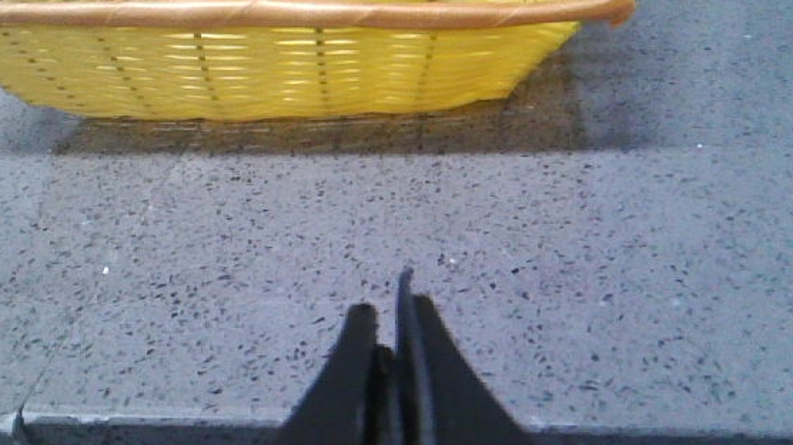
The horizontal offset in the image from the tool tip to the yellow basket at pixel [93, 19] is 11.0 centimetres to the left.
The distance between the lens and the yellow basket is 26.1 centimetres.
The gripper's vertical error to the yellow basket, expressed in its own frame, is 2.9 centimetres up.
